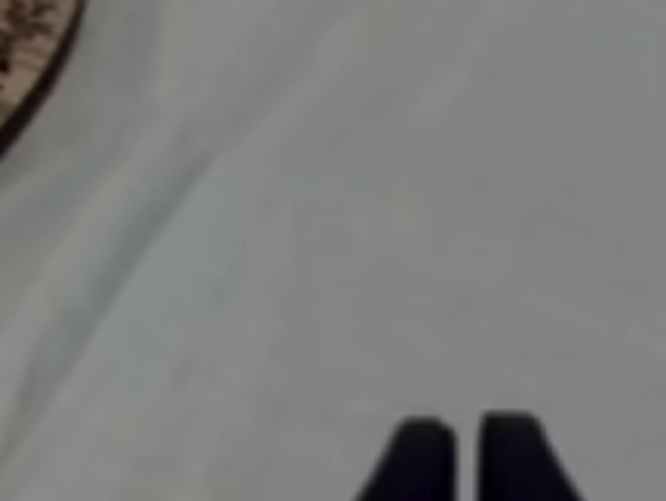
From where this photo was taken, how far away is the spot at pixel <507, 26>? Tell me briefly.
=> 42.1 cm, roughly.
How much distance lies between the spot at pixel <133, 391> and the spot at pixel <133, 228>, point to point? Tell me briefly.
=> Close to 5.6 cm.
For my depth test, please say which of the spot at pixel <237, 305> and the spot at pixel <179, 87> is the farther object. Answer in a sentence.
=> The spot at pixel <179, 87> sits farther back.
What distance is the spot at pixel <661, 394> from the camera at? Tell me briefly.
=> Estimated at 32.1 cm.
I'm trying to tell which is farther from the camera, the spot at pixel <133, 228> or the spot at pixel <38, 447>. Answer in a sentence.
=> The spot at pixel <133, 228> sits farther back.
Could you estimate how far the spot at pixel <133, 391> is from the camera? Tell me briefly.
=> Looks like 30.8 cm.
What distance separates the spot at pixel <179, 87> from the spot at pixel <507, 26>? Tell me briefly.
=> About 12.1 cm apart.
How far is the spot at pixel <237, 305> away from the spot at pixel <38, 447>? Answer in a sentence.
=> The distance is about 6.9 cm.
